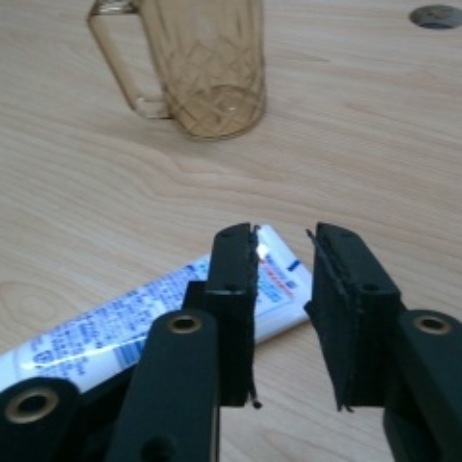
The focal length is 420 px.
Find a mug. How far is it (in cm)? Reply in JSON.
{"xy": [205, 33], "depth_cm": 24.5}
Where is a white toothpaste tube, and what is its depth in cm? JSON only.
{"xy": [91, 347], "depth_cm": 16.6}
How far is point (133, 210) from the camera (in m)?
0.256
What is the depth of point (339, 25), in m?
0.381
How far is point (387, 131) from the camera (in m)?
0.279
